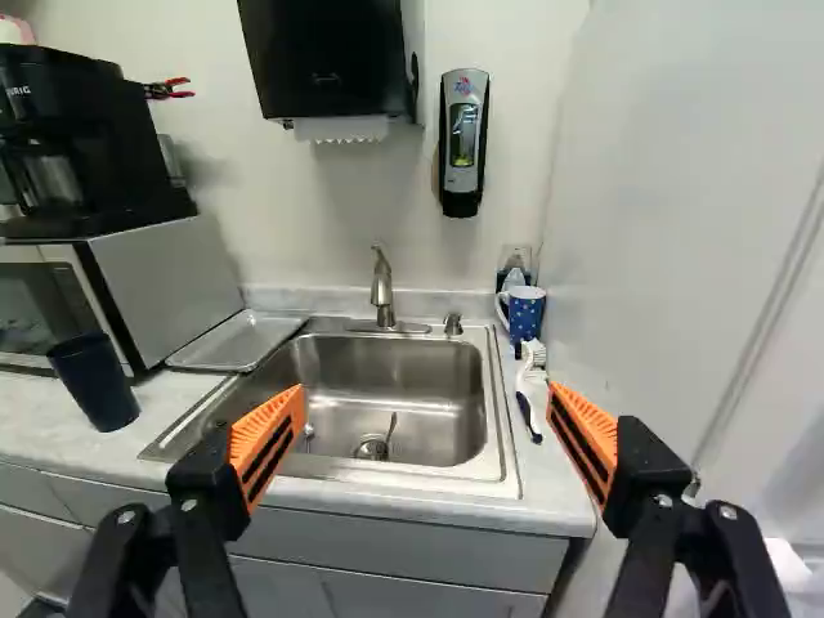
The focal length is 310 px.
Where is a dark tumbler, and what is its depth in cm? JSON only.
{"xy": [94, 381], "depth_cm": 52.0}
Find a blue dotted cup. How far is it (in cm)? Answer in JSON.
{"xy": [527, 313], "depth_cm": 73.2}
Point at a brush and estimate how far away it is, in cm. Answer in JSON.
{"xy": [531, 374], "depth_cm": 66.5}
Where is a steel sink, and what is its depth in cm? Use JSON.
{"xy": [483, 480], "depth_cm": 46.2}
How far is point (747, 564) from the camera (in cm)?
8.3
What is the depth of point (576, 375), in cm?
51.4
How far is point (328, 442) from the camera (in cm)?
80.9
